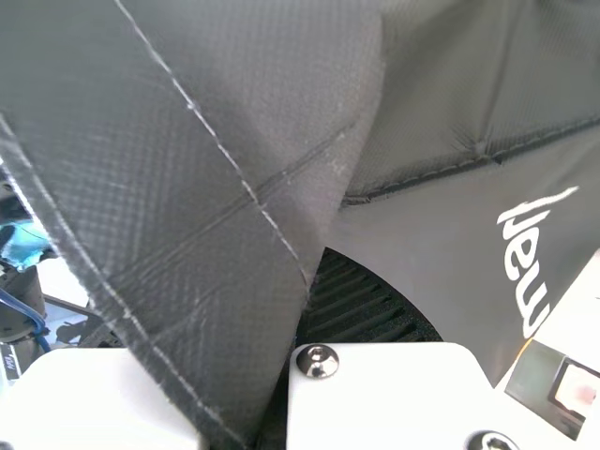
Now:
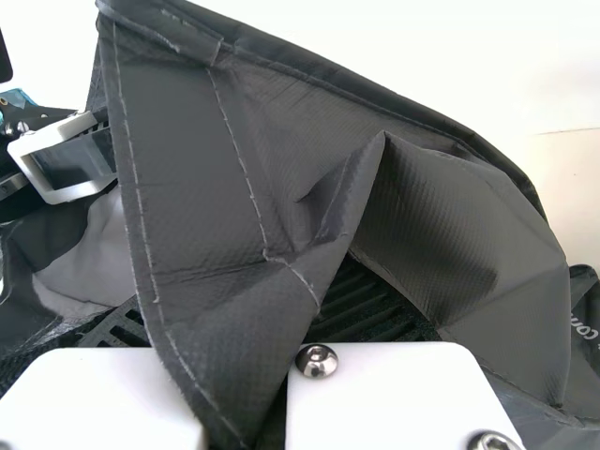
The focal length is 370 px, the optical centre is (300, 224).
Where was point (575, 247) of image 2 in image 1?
out of view
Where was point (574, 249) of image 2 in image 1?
out of view
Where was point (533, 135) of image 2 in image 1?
out of view
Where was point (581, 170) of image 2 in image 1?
out of view
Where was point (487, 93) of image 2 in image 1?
out of view
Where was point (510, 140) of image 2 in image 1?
out of view
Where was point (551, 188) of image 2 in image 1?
out of view
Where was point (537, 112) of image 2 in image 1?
out of view
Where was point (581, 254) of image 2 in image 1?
out of view
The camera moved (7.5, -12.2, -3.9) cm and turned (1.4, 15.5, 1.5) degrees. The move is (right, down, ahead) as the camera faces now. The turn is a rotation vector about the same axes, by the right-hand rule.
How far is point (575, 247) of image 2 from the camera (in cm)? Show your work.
In image 1: out of view, so can't triangulate
Depth by eye ≈ 32.1 cm
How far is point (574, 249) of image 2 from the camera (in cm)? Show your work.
In image 1: out of view, so can't triangulate
Depth by eye ≈ 32.1 cm
